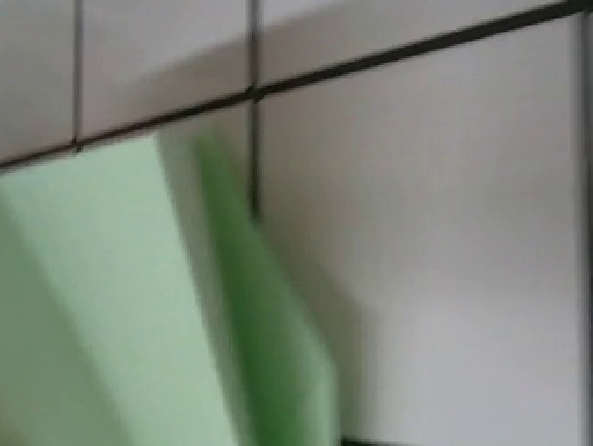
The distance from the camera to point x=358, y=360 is 18 cm.
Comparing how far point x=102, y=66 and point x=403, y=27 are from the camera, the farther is point x=102, y=66.
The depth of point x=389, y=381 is 17 cm.
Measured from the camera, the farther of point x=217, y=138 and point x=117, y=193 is point x=217, y=138.
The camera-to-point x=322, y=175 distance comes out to 19 cm.
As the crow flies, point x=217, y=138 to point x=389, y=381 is 10 cm.
